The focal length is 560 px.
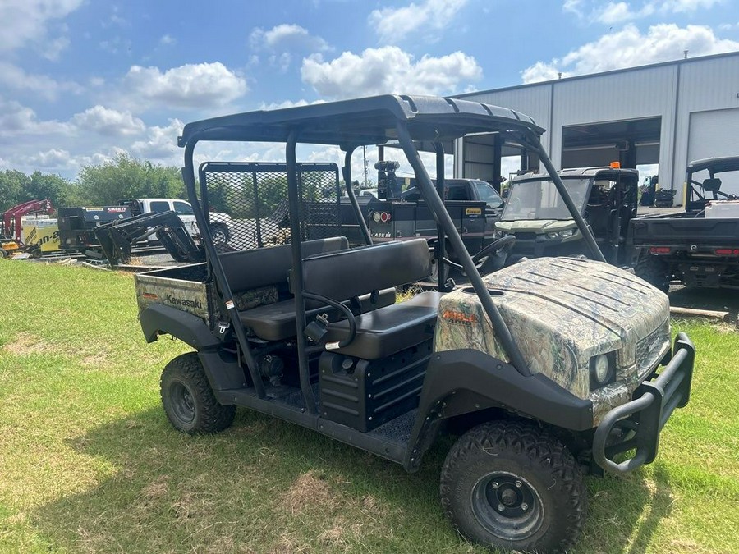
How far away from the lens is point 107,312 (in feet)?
25.1

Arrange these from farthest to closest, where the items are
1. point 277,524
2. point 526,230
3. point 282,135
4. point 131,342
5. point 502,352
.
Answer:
point 526,230 > point 131,342 > point 282,135 > point 277,524 > point 502,352

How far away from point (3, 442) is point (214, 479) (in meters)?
1.68

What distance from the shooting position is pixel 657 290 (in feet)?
9.52

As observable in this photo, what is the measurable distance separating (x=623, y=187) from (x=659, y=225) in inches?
81.1

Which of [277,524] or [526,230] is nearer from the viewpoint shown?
[277,524]

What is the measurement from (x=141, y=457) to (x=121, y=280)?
820 centimetres

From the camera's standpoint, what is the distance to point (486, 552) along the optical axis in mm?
2402

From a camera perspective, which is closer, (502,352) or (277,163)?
(502,352)

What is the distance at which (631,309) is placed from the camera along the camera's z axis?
8.18ft

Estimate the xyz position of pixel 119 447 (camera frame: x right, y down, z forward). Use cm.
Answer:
(-162, 111, 363)

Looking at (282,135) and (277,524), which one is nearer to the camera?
(277,524)

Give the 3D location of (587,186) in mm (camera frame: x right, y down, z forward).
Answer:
(3215, -1332, 8242)

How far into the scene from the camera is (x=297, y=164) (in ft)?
10.3

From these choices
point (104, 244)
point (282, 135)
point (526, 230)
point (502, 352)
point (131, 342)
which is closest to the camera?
point (502, 352)

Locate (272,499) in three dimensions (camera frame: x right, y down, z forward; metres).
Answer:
(-0.51, 1.17, 2.94)

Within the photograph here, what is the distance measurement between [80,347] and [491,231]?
267 inches

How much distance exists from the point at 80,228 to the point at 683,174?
19.7 m

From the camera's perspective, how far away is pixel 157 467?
3.34 m

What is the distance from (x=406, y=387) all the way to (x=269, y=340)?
0.83 metres

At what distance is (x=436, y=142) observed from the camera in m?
3.29

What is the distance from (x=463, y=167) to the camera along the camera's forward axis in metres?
22.2

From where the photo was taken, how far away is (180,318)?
3572mm
